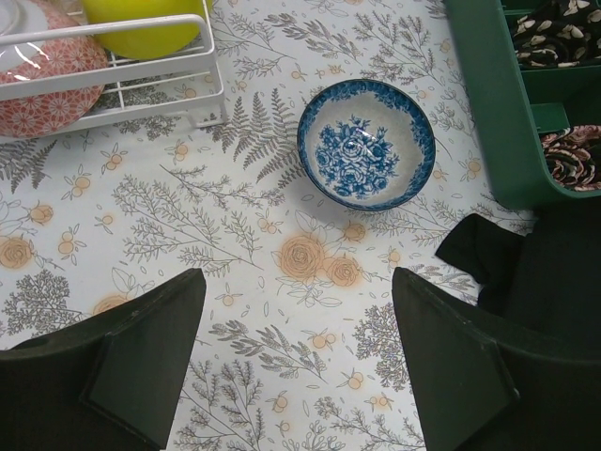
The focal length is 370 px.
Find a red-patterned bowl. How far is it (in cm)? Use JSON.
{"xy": [34, 116], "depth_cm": 26.2}
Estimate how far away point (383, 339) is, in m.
0.34
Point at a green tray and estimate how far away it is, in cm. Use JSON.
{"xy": [518, 103], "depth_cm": 31.0}
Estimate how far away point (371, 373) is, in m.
0.33
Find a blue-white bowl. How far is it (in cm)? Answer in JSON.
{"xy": [366, 138], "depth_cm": 35.8}
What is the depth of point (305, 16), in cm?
39.3
